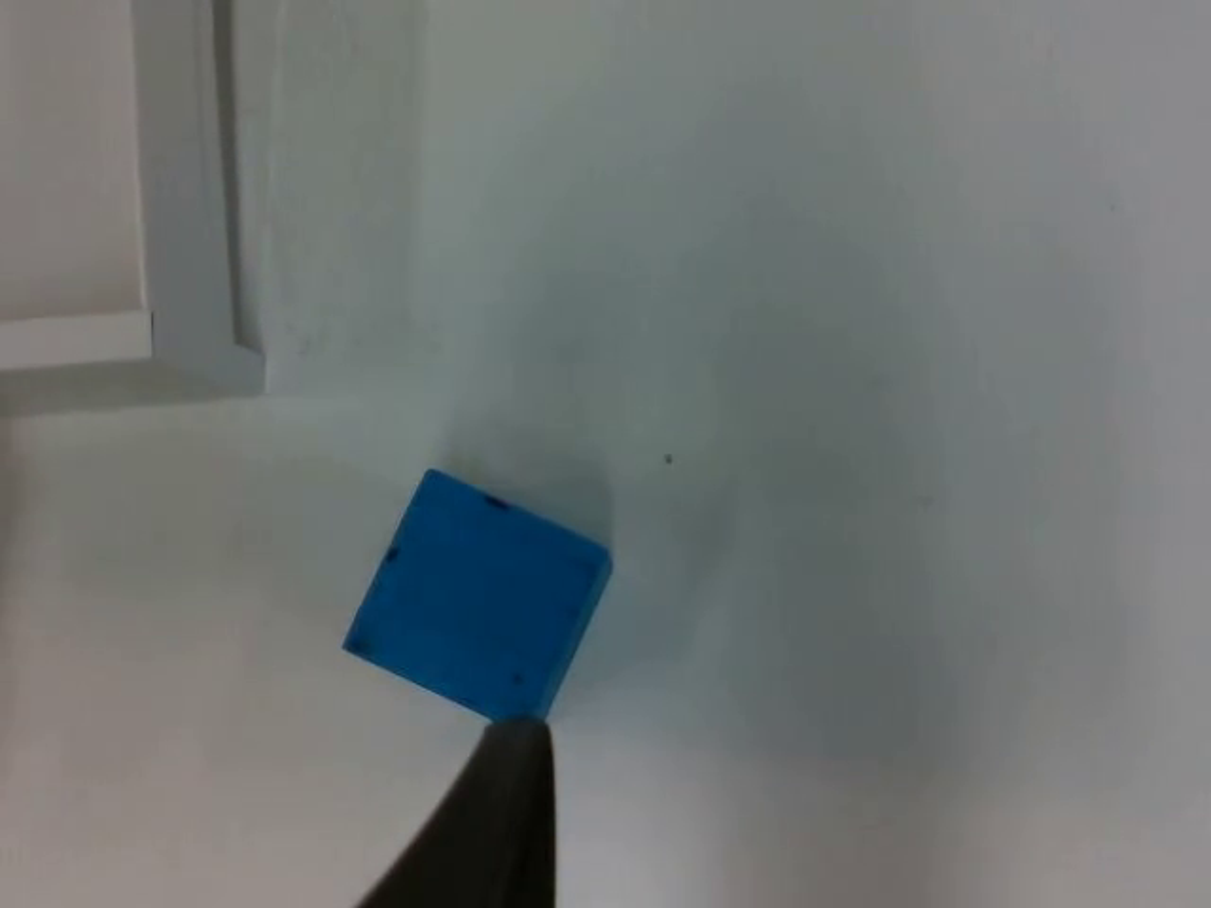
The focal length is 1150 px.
The physical width of the blue block comes out to 5cm.
Along the camera's viewing axis, the blue block is 28cm out.
